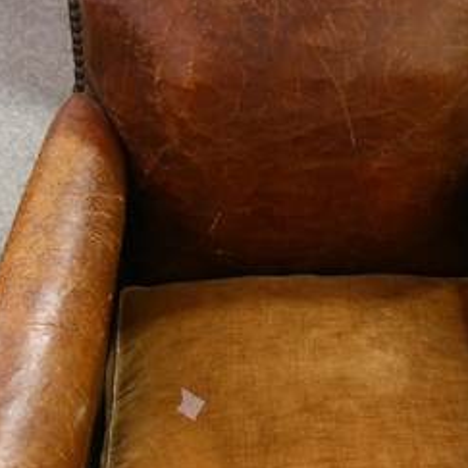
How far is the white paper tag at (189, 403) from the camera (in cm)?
104.5
